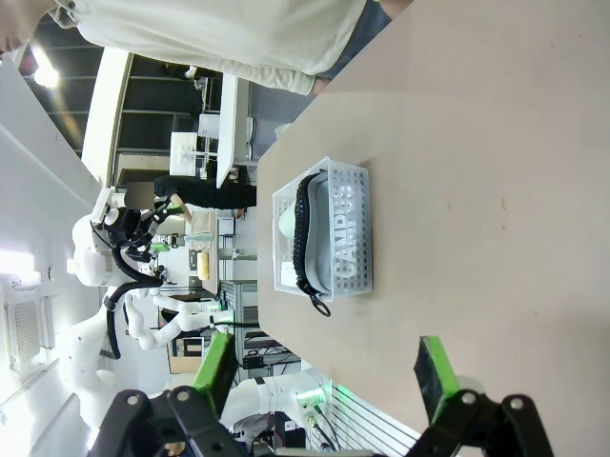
Input: point x=365, y=92 further from lens than point x=453, y=188
Output: yes
Input: point x=30, y=402 further from lens than point x=66, y=228
Output: no
Input: point x=74, y=315 further from lens than point x=392, y=71
Output: yes
